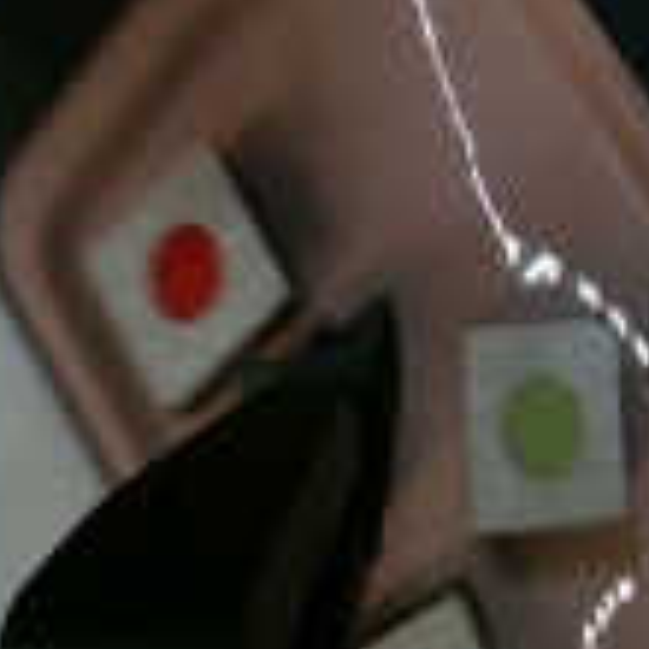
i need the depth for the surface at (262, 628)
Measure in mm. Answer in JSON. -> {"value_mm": 85}
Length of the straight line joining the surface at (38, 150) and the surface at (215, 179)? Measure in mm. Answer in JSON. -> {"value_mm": 71}
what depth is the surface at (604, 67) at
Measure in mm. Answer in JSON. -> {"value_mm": 258}
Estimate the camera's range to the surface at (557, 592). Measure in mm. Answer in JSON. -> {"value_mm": 259}
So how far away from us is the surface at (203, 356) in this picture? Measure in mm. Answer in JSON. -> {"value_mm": 253}
